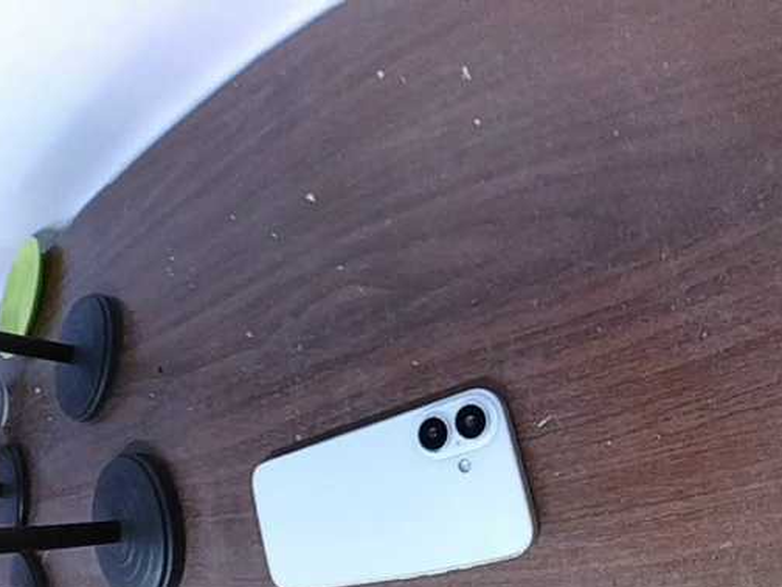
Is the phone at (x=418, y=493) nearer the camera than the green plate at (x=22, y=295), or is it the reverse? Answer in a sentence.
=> Between the phone at (x=418, y=493) and the green plate at (x=22, y=295), the one that comes first in depth is the phone.
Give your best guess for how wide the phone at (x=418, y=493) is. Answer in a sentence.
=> To grasp the phone at (x=418, y=493), the gripper must open about 7.1 centimeters.
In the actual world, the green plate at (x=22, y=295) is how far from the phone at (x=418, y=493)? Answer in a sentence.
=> The phone at (x=418, y=493) lies at a distance from the green plate at (x=22, y=295) of about 60.0 centimeters.
